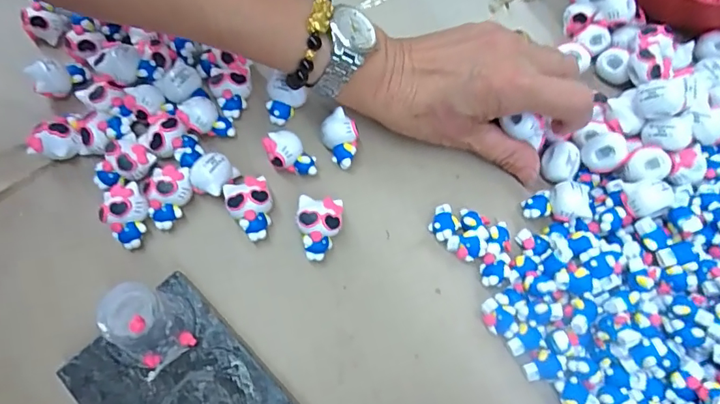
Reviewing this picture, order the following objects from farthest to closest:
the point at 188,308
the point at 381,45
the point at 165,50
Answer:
the point at 165,50, the point at 381,45, the point at 188,308

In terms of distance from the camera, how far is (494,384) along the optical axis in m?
0.26

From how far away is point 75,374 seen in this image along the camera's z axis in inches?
9.30

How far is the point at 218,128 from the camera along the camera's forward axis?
297 millimetres

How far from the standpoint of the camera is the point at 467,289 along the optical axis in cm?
27.8

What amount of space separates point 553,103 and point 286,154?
0.498ft

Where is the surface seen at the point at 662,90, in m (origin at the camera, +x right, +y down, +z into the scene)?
(0.176, -0.065, 0.280)

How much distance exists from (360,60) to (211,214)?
0.409 ft

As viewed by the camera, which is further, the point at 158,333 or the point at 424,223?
the point at 424,223

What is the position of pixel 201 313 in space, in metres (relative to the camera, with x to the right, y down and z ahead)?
(-0.082, 0.057, 0.248)

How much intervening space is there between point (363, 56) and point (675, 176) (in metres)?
0.20

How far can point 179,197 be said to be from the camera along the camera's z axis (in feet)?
0.89

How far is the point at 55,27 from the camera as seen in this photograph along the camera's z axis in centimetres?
32.8

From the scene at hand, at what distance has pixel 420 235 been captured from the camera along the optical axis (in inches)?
11.30

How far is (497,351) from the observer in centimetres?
26.4

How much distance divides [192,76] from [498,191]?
0.21 metres

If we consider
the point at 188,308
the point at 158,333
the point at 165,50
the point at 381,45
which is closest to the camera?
the point at 158,333

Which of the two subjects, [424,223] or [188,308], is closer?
[188,308]

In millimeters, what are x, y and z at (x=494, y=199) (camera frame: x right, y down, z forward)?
(85, -1, 303)

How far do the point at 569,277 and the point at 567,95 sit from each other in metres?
0.10

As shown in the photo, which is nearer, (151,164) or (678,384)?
(678,384)

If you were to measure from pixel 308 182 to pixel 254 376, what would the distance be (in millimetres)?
118

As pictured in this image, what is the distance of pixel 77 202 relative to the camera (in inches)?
11.67
